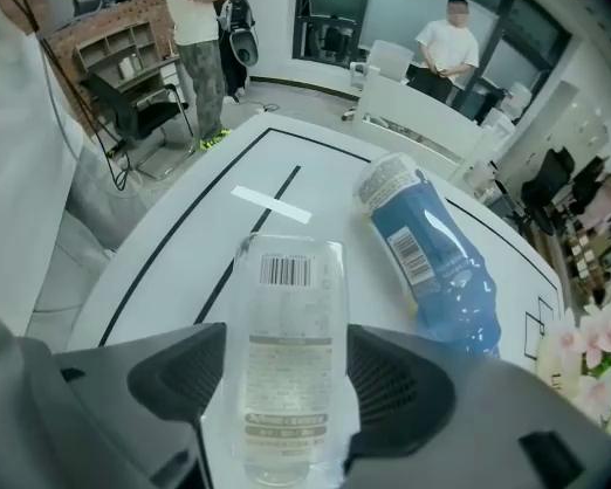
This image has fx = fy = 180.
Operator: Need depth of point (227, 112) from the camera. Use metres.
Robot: 1.647 m
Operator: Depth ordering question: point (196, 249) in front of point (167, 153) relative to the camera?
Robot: Yes
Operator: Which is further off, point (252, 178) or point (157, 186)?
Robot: Point (157, 186)
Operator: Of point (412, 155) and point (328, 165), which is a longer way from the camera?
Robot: Point (412, 155)
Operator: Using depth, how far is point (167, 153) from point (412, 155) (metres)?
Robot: 1.897 m
